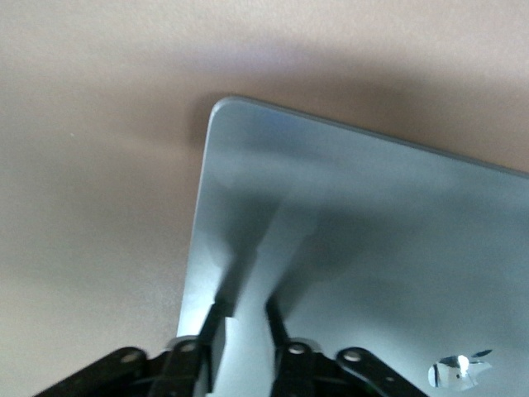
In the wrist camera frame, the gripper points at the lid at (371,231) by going up.
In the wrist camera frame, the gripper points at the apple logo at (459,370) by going down.
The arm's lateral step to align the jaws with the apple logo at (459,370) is 12.1 cm to the right.
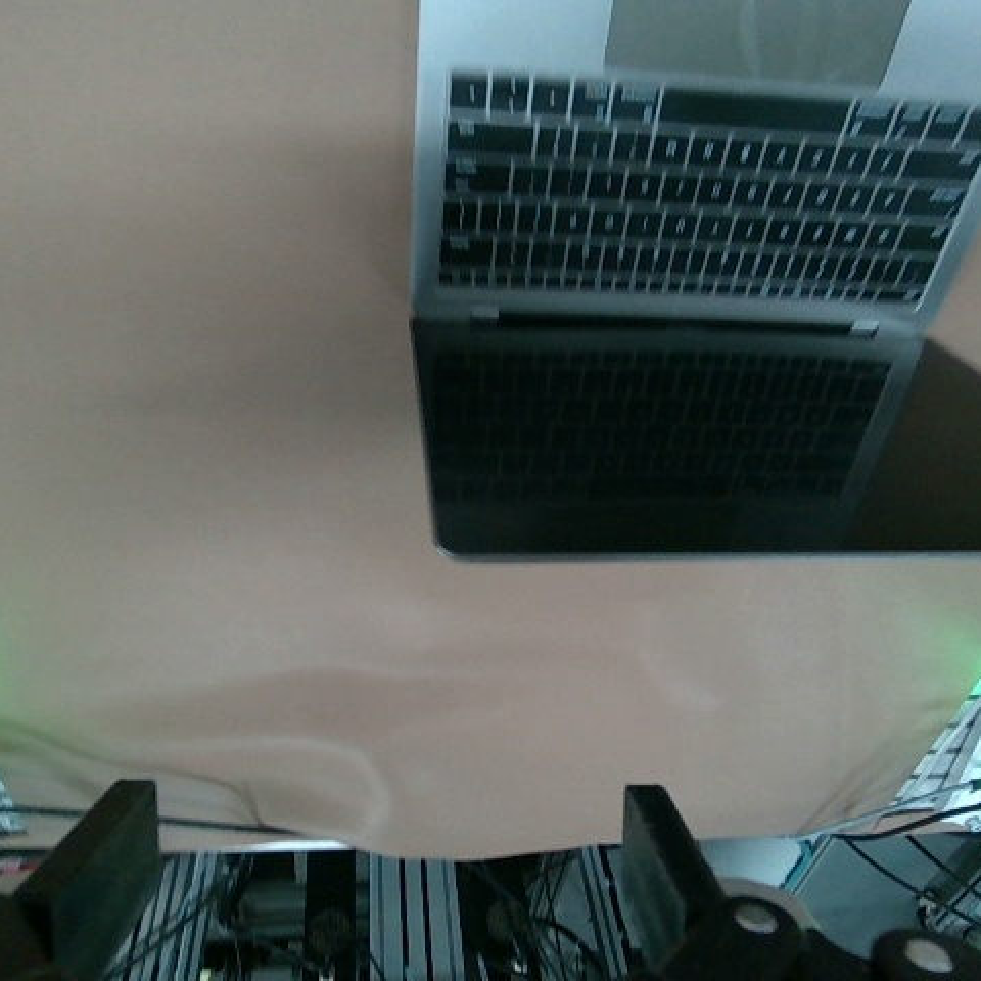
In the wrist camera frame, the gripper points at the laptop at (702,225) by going up.
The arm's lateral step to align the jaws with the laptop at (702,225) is 14.4 cm to the right.
